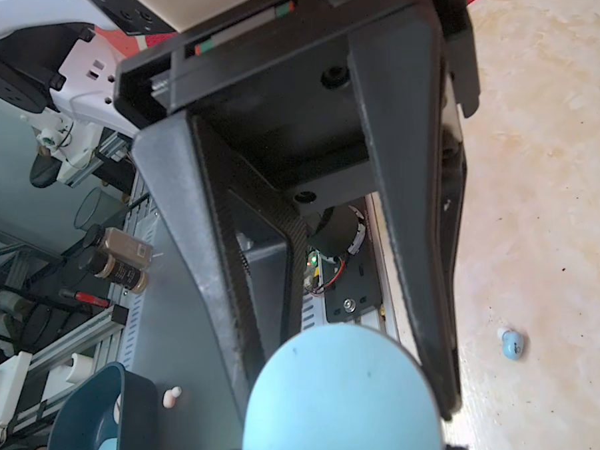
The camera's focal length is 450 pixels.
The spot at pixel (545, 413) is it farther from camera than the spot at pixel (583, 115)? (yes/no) no
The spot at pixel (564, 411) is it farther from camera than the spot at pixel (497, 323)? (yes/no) no
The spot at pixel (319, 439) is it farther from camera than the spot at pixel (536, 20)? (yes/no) no
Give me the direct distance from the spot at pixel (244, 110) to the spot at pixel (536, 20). 20.2 inches
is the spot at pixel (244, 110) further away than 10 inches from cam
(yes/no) no
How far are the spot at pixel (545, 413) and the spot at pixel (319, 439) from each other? 12.7 inches
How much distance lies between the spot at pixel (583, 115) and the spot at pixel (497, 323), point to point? 8.2 inches
